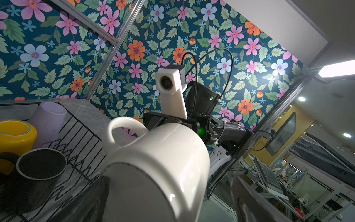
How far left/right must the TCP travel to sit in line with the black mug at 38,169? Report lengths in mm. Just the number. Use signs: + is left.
267

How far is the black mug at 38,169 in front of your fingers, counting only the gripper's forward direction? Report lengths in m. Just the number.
0.120

